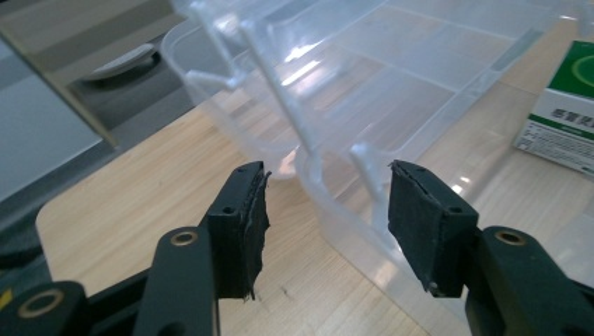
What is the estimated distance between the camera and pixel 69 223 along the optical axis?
1.169 ft

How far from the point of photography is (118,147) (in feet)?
4.40

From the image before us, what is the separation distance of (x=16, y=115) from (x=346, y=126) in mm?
1238

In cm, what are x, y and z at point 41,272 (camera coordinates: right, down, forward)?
(-85.6, 35.4, 101.0)

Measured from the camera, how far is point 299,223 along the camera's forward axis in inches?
12.12

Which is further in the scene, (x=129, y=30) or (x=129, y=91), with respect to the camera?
(x=129, y=91)

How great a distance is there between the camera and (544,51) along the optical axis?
1.323ft

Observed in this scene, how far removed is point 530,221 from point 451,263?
26.1 centimetres

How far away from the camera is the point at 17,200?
118.0 centimetres

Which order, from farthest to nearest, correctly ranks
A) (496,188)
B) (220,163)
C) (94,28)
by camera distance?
(94,28), (220,163), (496,188)

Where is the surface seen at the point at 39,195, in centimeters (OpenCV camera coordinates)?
(-104.3, 11.5, 122.4)

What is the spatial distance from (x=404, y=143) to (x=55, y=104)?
1279mm

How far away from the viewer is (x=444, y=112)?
0.35 meters

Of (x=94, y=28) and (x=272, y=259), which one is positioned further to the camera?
(x=94, y=28)

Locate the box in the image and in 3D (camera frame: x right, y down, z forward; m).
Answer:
[391, 90], at (0.128, -0.103, 0.405)

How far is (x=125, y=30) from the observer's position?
1167mm

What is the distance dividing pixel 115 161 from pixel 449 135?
1.396 ft

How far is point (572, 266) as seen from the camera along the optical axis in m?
0.24

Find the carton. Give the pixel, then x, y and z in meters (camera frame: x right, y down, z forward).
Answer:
[568, 111], at (0.232, -0.048, 0.257)
